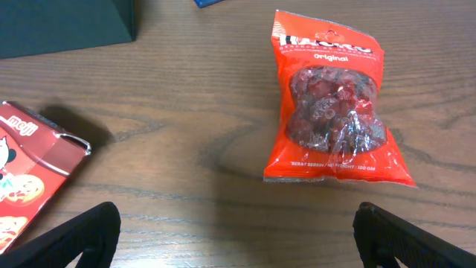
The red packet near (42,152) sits 15.1 cm from the gripper's fingertips.
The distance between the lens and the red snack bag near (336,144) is 18.2 cm.
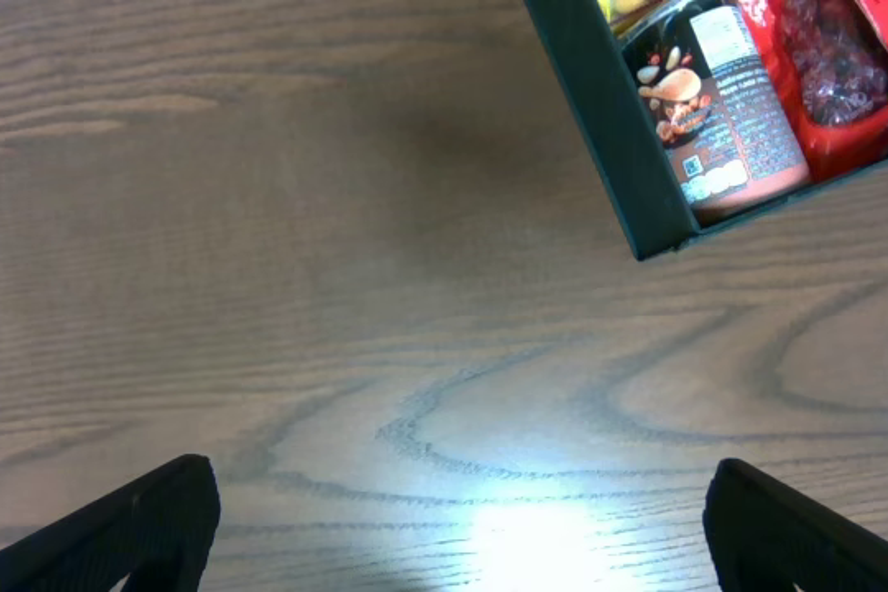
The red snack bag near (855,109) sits 27.7 cm from the gripper's fingertips.
